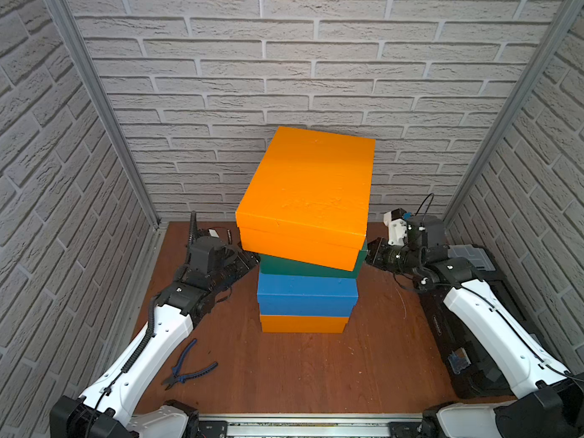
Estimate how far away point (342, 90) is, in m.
0.878
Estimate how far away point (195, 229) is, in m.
0.664
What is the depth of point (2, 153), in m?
0.579
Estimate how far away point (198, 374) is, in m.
0.845
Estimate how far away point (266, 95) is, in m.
0.889
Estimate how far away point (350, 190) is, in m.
0.631
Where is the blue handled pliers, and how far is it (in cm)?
(169, 383), 83.1 cm
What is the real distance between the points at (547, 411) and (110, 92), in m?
1.180
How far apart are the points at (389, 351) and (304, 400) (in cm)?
29.0
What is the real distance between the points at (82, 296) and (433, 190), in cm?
122.1
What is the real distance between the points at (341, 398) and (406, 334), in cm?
28.4
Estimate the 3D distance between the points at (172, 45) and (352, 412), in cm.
106.6
